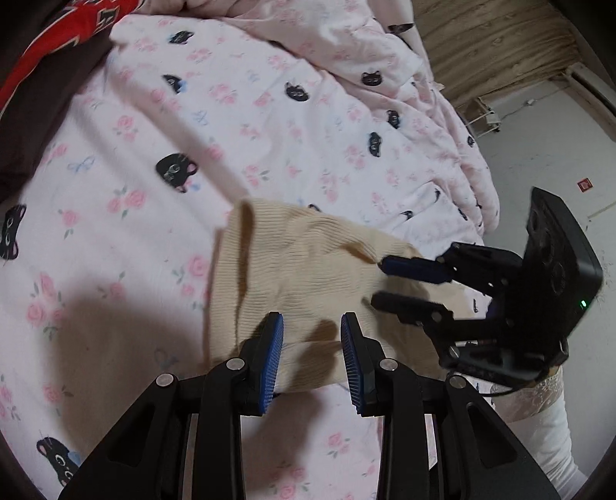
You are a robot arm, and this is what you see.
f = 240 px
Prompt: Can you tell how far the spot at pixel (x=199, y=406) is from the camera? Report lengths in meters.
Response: 0.062

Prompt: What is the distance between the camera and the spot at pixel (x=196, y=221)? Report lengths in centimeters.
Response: 11.4

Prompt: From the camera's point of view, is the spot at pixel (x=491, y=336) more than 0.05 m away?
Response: yes

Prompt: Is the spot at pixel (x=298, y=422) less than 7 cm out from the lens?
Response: no

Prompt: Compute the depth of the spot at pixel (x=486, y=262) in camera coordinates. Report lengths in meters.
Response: 0.153

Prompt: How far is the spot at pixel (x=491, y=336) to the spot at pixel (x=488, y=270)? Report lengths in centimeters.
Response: 6.0

